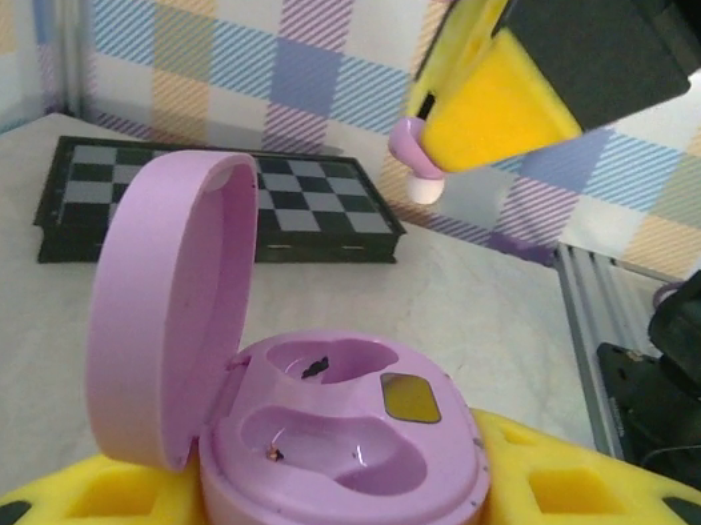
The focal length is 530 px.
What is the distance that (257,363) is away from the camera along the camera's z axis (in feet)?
0.29

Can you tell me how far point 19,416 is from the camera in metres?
0.34

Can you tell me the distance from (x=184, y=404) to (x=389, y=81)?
2.148 feet

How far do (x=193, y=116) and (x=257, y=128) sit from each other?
3.88 inches

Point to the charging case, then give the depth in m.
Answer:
(333, 460), 0.070 m

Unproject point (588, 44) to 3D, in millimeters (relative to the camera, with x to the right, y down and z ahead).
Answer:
(60, -55, 131)

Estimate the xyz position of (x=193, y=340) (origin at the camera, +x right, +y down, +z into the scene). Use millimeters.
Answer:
(-25, 12, 82)

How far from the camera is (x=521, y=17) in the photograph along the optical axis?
0.416 ft

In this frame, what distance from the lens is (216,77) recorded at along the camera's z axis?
2.341 ft

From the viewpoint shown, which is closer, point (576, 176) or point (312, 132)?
point (576, 176)

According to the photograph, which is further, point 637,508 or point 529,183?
point 529,183

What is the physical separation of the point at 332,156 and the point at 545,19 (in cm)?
57.2

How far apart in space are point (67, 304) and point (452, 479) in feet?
1.44

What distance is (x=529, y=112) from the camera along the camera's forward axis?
5.31 inches

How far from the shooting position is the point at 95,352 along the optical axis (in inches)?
2.08

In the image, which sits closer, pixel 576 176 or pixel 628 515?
pixel 628 515

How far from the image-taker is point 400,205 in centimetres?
75.5

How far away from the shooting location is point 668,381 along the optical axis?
1.379ft
